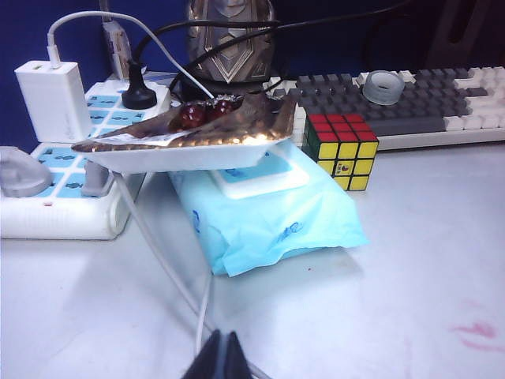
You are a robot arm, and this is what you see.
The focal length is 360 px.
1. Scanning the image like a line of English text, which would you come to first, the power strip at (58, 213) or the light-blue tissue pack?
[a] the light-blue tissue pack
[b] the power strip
b
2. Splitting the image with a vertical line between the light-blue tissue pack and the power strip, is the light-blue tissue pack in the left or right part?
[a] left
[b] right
b
